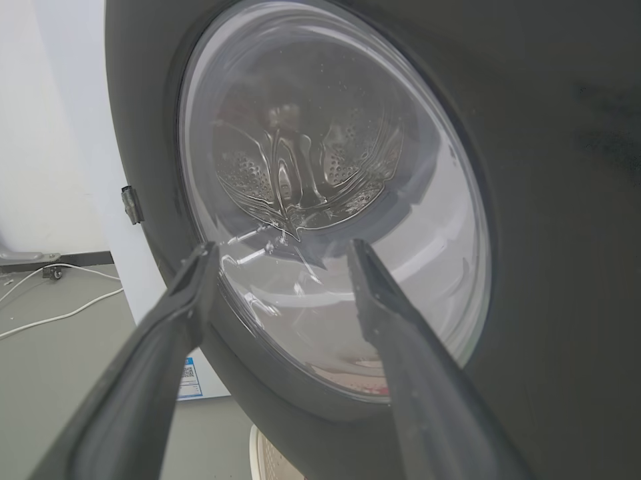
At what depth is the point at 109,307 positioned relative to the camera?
2.971 ft

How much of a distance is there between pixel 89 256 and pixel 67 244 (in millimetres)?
79

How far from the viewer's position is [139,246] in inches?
17.42

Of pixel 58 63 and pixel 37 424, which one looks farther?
pixel 37 424

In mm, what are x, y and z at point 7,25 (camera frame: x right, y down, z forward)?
(-794, -549, 707)

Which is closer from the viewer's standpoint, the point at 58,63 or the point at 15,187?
the point at 58,63

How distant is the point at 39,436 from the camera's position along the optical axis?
577 millimetres

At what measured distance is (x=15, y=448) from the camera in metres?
0.553

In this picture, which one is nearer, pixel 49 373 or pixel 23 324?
pixel 49 373

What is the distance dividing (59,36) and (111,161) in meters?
0.141

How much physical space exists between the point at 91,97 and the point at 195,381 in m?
0.499

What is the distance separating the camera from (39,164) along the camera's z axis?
2.922 feet

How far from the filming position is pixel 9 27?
0.711 m

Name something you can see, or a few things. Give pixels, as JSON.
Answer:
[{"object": "door", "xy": [565, 267]}]

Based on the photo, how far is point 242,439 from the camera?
0.582m

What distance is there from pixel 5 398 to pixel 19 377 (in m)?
0.055

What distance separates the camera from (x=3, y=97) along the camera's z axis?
2.581 feet

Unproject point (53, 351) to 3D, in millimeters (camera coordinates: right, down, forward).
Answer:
(-672, 284, 757)
